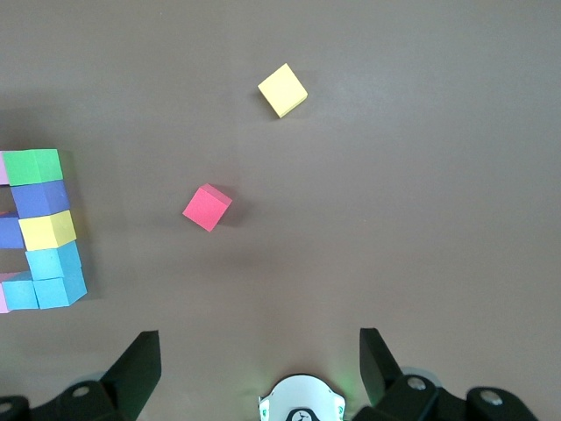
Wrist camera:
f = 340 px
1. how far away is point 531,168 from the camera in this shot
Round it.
Roughly 64 cm.
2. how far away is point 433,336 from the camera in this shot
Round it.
Roughly 72 cm.
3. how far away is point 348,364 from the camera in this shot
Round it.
Roughly 73 cm.
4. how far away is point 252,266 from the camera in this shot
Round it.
Roughly 69 cm.
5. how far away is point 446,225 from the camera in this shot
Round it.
Roughly 67 cm.
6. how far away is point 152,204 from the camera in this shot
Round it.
Roughly 67 cm.
